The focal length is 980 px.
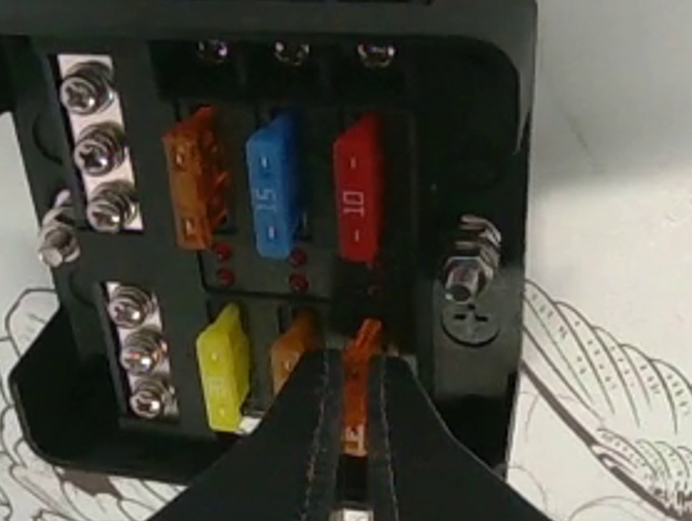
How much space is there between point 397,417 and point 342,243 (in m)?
0.036

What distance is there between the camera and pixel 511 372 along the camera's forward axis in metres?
0.167

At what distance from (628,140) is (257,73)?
0.062 m

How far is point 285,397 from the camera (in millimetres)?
121

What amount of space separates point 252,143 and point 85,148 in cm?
2.9

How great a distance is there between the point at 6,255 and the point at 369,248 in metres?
0.097

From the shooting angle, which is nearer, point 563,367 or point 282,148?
point 282,148

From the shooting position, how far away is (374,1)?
0.137 m

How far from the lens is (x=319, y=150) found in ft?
0.460

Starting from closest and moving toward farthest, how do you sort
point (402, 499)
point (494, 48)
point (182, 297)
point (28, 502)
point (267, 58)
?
point (402, 499) → point (494, 48) → point (267, 58) → point (182, 297) → point (28, 502)

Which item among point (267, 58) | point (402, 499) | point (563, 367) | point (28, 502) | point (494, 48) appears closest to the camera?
point (402, 499)

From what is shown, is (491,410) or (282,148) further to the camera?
(491,410)

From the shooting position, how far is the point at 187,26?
12.4 cm

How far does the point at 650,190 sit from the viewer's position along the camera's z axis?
16.0 cm

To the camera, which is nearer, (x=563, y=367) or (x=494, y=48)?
(x=494, y=48)

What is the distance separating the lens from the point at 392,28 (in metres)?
0.120

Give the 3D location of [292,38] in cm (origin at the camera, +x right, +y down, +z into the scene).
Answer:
(-0.7, -2.8, 12.2)

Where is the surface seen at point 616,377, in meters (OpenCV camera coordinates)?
(0.051, 0.022, 0.182)

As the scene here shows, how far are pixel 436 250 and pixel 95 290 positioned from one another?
58mm

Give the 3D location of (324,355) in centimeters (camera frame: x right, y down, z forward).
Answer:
(-0.3, 1.4, 14.2)

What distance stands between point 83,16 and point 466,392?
87mm

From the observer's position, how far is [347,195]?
0.447ft

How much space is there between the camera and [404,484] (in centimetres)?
9.2
